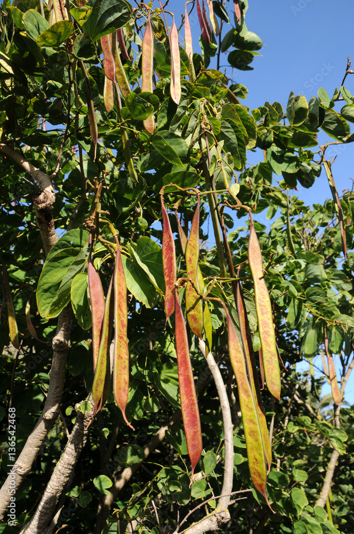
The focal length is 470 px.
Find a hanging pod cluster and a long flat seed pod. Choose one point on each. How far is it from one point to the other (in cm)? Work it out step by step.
Hanging pod cluster: at (234, 344), depth ≈ 46.5 cm
Long flat seed pod: at (248, 411), depth ≈ 42.8 cm
Gap in the image plane ≈ 5.5 cm
Depth gap = 46.5 − 42.8 = 3.7 cm
Distance = √(gap in the image plane² + depth gap²) = √(5.5² + 3.7²) = 6.6 cm
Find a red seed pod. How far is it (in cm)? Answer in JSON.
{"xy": [187, 390], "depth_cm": 44.2}
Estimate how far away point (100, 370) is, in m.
0.45
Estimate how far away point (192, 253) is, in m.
0.52
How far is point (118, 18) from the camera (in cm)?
57.3
